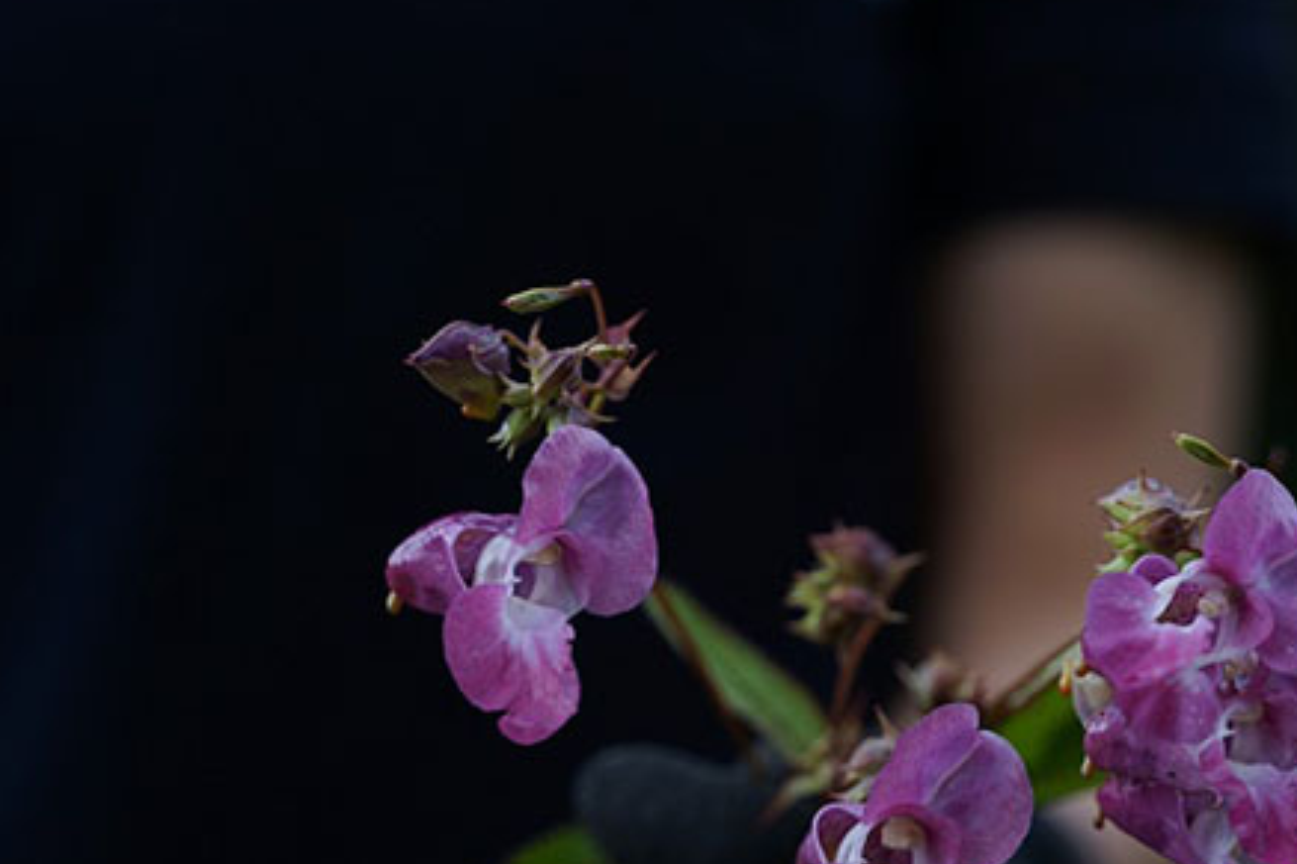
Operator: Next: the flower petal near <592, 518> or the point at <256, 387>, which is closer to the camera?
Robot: Pretty sure it's the flower petal near <592, 518>.
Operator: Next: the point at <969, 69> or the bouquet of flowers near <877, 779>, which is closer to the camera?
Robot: Pretty sure it's the bouquet of flowers near <877, 779>.
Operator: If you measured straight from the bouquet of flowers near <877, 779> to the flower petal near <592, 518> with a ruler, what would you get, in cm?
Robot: ~5.3 cm
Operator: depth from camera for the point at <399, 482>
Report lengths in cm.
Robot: Somewhere near 105.4 cm.
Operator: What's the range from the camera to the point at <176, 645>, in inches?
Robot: About 41.3 in.
